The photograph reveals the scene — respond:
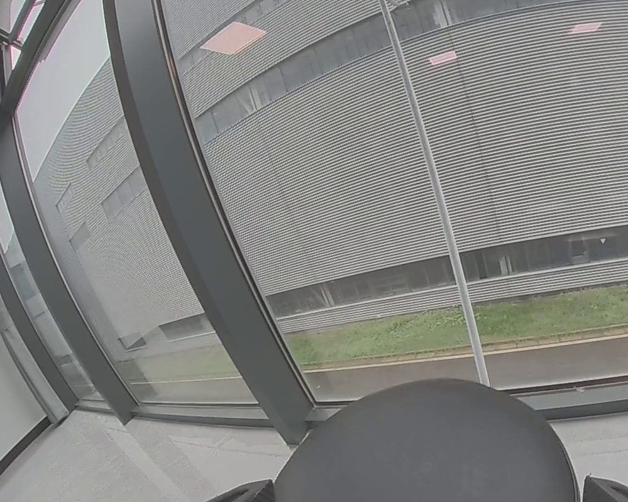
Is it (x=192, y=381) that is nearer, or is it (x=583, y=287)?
(x=583, y=287)

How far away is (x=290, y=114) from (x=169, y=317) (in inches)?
35.31

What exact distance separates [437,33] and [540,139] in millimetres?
304

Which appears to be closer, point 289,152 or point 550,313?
point 550,313

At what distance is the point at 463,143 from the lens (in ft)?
2.05

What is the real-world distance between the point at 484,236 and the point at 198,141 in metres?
0.79

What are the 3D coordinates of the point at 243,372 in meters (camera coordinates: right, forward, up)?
(-0.216, 0.929, -0.338)

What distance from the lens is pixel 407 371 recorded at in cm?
84.8

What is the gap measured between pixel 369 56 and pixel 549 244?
0.56 meters

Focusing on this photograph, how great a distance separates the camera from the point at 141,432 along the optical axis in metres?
1.52

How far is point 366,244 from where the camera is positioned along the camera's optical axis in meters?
0.80

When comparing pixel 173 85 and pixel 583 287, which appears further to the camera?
pixel 173 85

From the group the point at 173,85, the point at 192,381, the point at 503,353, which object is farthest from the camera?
the point at 192,381

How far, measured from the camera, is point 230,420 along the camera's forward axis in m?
1.23

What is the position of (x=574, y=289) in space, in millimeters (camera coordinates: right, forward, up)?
(569, 569, -65)

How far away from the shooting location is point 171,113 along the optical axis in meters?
0.88

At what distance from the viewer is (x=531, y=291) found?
62.4 centimetres

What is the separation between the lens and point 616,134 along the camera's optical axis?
457 millimetres

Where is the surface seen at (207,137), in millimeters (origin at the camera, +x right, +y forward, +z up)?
(-303, 941, 315)

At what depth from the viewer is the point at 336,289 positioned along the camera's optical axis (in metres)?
0.88

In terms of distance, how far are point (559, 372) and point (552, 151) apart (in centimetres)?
55.2

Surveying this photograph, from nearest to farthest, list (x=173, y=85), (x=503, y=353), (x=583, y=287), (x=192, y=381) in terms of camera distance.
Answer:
1. (x=583, y=287)
2. (x=503, y=353)
3. (x=173, y=85)
4. (x=192, y=381)

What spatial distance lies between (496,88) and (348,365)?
813mm
